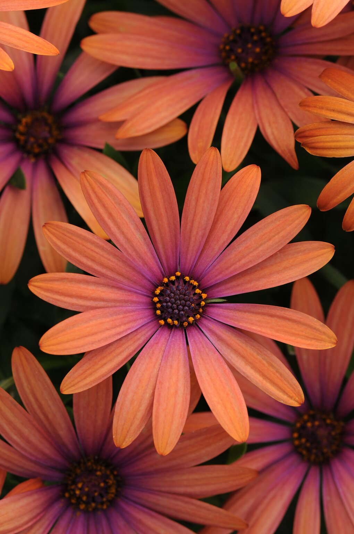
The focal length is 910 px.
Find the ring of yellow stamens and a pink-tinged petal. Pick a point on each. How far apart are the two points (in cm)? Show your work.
Ring of yellow stamens: pixel (178, 300), depth ≈ 19.9 cm
Pink-tinged petal: pixel (149, 51), depth ≈ 21.6 cm
Difference in the image plane ≈ 5.9 cm
Depth difference = 21.6 − 19.9 = 1.7 cm
Straight-line distance = √(difference in the image plane² + depth difference²) = √(5.9² + 1.7²) = 6.1 cm
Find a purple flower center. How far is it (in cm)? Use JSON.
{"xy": [91, 484], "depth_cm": 20.9}
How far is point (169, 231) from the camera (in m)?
0.19
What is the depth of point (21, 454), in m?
0.20
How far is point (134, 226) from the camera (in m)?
0.19
